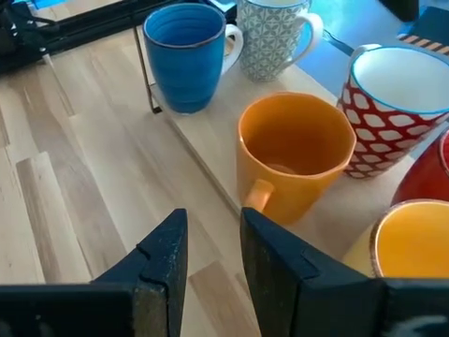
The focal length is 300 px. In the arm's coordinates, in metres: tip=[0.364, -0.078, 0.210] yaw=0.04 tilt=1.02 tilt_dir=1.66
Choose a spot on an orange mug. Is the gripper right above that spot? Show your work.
Orange mug: pixel (293, 154)
Where the gripper would land: (215, 331)
Offset right in the picture ≈ 0.083 m
Offset up in the picture ≈ 0.141 m
Picture right, in the arm's axes = (cos(yaw), sin(yaw)) = (cos(0.04), sin(0.04)) = (0.999, 0.040)
Picture up, in the arm's axes = (-sin(yaw), cos(yaw)) = (-0.040, 0.999)
Move = offset right × picture right + offset up × picture up = 0.083 × (0.999, 0.040) + 0.141 × (-0.040, 0.999) = (0.077, 0.144) m
New position = tip + move = (0.364, -0.078) + (0.077, 0.144) = (0.441, 0.066) m
Distance to move = √(0.077² + 0.144²) = 0.163 m
Lined up (within 0.02 m)? 0.163 ≥ 0.02, so no
